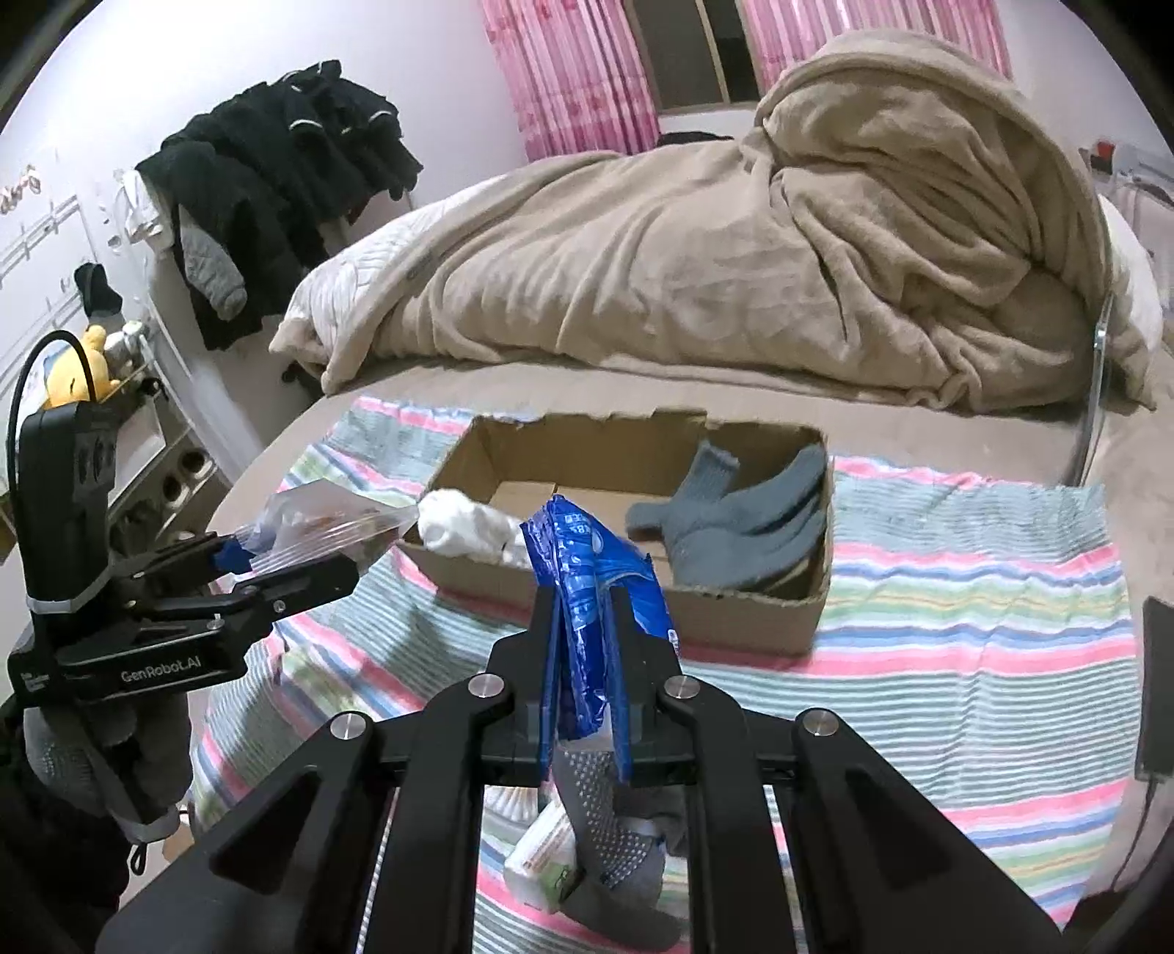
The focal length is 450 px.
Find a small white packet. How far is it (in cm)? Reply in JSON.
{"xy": [543, 858], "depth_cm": 13.4}
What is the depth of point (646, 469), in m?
0.31
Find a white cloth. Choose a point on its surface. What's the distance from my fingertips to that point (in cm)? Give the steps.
Where the fingertips would meet: pixel (584, 605), depth ≈ 12.9 cm
White cloth: pixel (469, 520), depth ≈ 24.6 cm
Forward = object depth - fingertip depth = 24.6 - 12.9 = 11.7 cm
Right of the fingertips ≈ -6.3 cm
Down from the fingertips ≈ -1.4 cm
Straight-line distance = sqrt(forward^2 + right^2 + down^2) = sqrt(11.7^2 + (-6.3)^2 + (-1.4)^2) = 13.4 cm
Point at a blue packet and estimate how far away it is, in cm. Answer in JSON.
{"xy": [587, 579], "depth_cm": 12.4}
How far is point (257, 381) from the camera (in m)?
1.44
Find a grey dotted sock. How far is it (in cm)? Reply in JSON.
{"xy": [610, 822], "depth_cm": 15.4}
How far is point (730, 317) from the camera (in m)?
0.42
